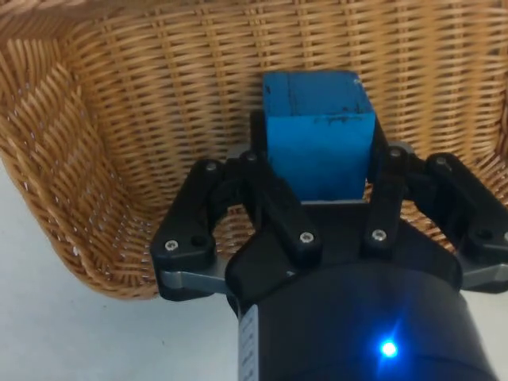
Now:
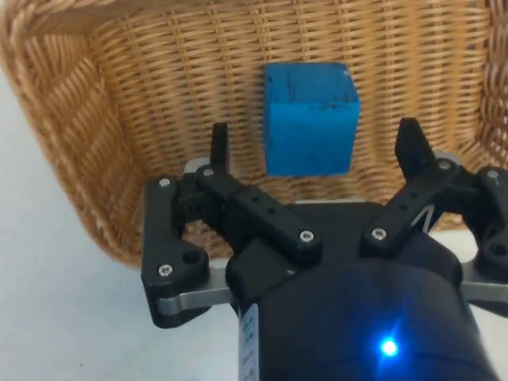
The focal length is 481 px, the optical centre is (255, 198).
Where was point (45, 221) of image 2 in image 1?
[20, 242]
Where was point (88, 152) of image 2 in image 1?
[62, 170]
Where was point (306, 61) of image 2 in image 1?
[309, 68]
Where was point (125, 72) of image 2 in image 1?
[105, 80]
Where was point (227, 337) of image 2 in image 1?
[221, 361]
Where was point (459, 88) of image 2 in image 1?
[479, 98]
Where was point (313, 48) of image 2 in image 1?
[316, 53]
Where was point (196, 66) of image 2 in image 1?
[185, 73]
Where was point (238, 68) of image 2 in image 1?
[232, 76]
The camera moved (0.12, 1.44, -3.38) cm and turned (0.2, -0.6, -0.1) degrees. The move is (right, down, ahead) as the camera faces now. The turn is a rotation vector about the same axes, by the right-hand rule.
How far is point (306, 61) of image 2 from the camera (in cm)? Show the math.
Same point in image 1: (309, 68)
Lens distortion: small
Corrected for the turn = (309, 68) rotated by (-0.2, 0.6, 0.1) degrees = (314, 70)
Disparity in y = 70 - 61 = 9 px, too small to triangulate
Depth ≈ 29.8 cm
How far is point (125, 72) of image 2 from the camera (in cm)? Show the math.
Same point in image 1: (105, 80)
Lens distortion: small
Corrected for the turn = (105, 80) rotated by (-0.2, 0.6, 0.1) degrees = (111, 82)
Disparity in x = 111 - 125 = -14 px
Pixels from centre = 111 - 255 = -144 px
Depth = (focal length × move right - pixels from centre × move ahead) / disparity = (481 × 0.12 - (-144) × (-3.38)) / (-14) = (57.72 - 486.72) / (-14) = -429 / (-14) = 30.6 cm
